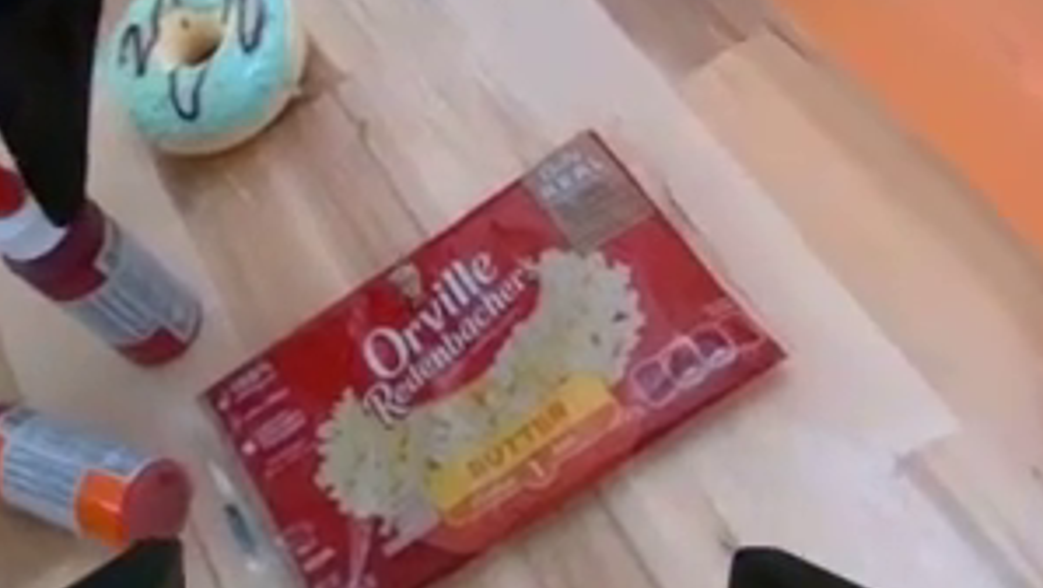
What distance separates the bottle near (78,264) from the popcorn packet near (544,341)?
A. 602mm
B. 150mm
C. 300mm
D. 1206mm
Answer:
B
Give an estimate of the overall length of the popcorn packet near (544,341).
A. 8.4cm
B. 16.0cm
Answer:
B
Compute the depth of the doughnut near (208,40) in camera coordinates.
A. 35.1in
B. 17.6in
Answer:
B
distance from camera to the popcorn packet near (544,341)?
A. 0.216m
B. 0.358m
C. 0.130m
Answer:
B
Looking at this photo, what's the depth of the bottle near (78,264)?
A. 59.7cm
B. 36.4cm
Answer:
B
